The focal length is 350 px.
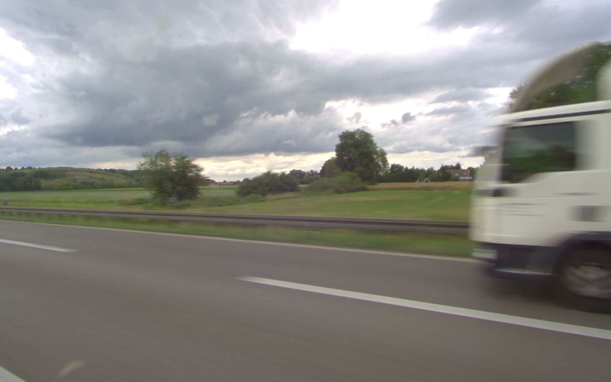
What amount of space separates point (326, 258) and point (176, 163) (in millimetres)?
45240

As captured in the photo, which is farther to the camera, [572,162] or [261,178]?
[261,178]

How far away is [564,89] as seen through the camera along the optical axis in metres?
5.29

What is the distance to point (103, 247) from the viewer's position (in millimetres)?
9823

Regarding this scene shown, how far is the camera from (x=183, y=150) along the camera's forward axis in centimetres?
5396

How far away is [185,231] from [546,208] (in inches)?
442

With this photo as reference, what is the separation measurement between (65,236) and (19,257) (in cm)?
418

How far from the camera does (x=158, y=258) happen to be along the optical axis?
26.6 feet

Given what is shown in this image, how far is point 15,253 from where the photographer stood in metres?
8.83

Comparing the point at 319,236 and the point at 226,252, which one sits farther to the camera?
the point at 319,236

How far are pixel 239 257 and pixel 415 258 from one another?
400cm

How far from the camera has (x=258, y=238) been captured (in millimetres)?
10985

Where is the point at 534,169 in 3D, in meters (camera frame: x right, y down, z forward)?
(2.97, -0.27, 4.68)

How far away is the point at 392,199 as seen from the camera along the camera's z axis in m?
46.0

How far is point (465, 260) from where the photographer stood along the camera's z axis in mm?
7697

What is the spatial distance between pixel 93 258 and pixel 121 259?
68 centimetres

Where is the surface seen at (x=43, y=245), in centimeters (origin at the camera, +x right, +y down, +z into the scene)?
(-778, 154, 1024)

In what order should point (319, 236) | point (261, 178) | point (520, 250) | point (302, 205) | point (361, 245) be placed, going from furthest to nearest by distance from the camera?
point (261, 178) > point (302, 205) > point (319, 236) > point (361, 245) > point (520, 250)

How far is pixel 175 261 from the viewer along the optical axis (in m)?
7.76

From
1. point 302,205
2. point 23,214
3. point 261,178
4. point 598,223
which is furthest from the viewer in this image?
point 261,178

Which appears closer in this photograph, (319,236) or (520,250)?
(520,250)

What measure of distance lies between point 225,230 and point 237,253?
201 inches

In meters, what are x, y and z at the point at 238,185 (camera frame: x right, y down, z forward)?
(-12.62, -1.07, 66.10)
